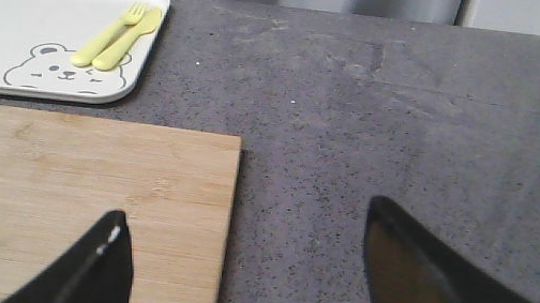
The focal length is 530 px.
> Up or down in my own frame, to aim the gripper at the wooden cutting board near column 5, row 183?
down
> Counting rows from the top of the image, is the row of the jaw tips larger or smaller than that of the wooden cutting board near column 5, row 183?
larger
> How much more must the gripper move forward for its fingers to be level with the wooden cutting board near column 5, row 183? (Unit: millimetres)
about 230 millimetres
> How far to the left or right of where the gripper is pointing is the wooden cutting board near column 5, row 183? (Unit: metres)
left: 0.171 metres
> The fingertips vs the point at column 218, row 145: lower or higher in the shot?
lower
